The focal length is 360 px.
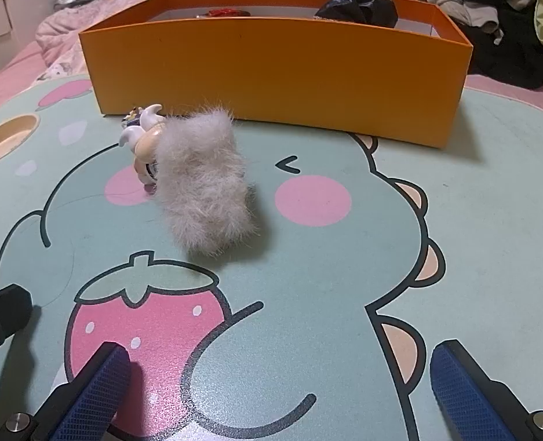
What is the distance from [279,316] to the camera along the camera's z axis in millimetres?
124

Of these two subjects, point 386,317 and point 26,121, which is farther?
point 26,121

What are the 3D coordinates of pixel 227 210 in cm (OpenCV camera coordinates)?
(-1.6, -0.4, 13.1)

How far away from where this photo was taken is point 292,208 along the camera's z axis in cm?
16.2

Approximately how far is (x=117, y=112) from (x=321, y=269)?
0.186 m

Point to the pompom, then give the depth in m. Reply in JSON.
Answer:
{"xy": [205, 191], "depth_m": 0.128}

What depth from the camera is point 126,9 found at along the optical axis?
22.7 cm

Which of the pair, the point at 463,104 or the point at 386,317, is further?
the point at 463,104

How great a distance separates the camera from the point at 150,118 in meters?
0.150

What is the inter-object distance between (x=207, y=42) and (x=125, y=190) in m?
0.092

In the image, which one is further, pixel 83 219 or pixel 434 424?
pixel 83 219

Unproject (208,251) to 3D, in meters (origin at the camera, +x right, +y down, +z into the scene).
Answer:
(-0.025, 0.012, 0.139)

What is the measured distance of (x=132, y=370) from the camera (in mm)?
109

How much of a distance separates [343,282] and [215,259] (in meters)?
0.051

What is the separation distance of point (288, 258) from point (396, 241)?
47 millimetres

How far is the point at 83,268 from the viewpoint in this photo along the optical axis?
140 mm

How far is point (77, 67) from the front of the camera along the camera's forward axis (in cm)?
57.2

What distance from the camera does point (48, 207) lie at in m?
0.170
